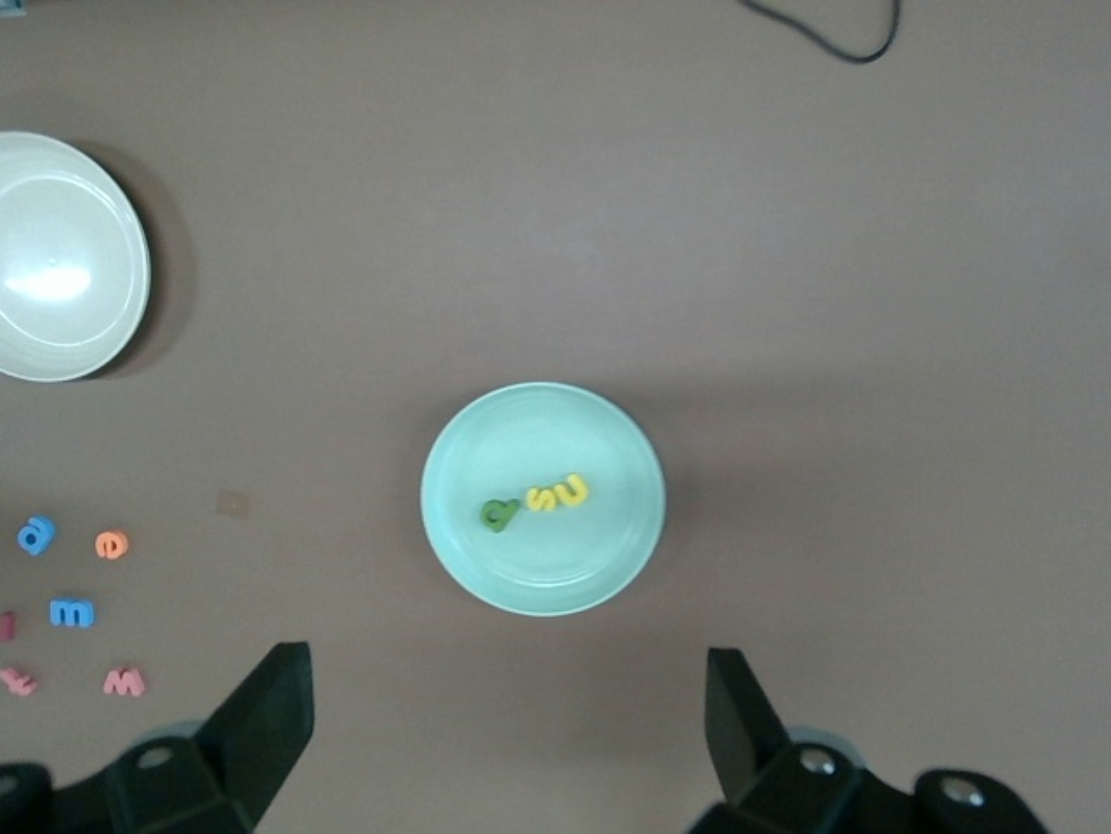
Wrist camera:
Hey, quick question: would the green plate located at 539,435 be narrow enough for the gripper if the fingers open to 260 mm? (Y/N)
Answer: Y
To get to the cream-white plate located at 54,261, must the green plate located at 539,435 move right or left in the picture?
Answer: left
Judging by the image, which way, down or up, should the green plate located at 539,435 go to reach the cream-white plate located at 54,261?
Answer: up
